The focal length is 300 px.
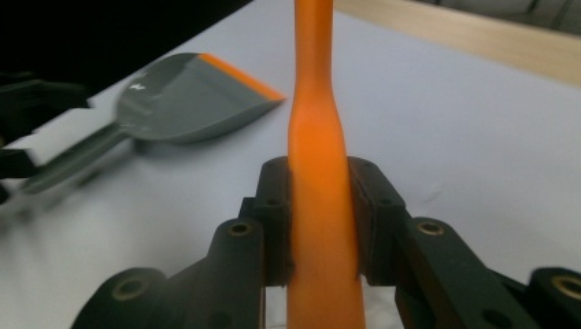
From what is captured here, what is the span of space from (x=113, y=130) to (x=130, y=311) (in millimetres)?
302

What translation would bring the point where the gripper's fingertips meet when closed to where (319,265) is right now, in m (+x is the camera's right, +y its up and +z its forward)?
(-0.001, -0.020, -0.034)

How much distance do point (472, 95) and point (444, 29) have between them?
143 millimetres

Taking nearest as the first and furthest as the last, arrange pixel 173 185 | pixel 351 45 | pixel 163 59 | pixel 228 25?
pixel 173 185
pixel 351 45
pixel 163 59
pixel 228 25

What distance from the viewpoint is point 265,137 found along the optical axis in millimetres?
299

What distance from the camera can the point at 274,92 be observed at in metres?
0.334

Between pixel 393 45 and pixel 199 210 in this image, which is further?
pixel 393 45

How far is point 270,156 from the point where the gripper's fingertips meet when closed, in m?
0.172

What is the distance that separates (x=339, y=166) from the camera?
93 mm

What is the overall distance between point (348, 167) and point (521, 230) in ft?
0.552

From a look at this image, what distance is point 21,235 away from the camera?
293 mm

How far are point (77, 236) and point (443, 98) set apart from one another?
365mm

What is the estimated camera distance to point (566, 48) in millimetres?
308

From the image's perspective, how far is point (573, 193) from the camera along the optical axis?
0.200 metres

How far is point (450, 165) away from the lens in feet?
0.766

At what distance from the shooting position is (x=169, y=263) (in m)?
0.237

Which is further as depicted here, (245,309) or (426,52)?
(426,52)

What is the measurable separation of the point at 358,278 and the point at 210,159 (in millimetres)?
242

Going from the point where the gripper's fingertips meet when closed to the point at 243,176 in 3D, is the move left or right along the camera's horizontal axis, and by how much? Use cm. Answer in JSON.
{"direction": "left", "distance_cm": 5.2}

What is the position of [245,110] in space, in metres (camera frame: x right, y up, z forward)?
(-0.044, 0.054, 0.298)

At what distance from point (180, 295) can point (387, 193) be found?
5.5 centimetres

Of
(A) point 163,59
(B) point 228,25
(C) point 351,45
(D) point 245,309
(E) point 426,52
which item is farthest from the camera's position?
(B) point 228,25

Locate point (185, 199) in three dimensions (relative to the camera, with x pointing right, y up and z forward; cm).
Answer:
(-9.6, -3.3, 27.3)

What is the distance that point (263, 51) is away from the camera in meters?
0.397

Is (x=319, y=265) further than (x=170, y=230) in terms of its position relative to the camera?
No

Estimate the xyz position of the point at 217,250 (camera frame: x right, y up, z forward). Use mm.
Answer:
(-16, -19, 64)

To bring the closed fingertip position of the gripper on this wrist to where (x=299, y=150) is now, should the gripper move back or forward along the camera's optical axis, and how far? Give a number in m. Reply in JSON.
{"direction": "back", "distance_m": 0.018}
